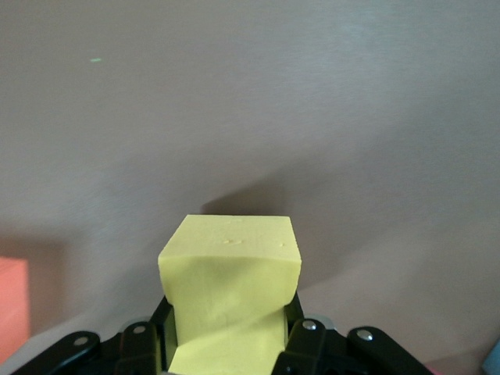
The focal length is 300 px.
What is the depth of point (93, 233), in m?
0.201
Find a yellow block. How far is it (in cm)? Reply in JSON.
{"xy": [230, 269], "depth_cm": 12.8}
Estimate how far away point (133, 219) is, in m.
0.198
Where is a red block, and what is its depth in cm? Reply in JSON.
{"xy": [14, 300], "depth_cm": 20.0}
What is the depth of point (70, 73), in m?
0.182
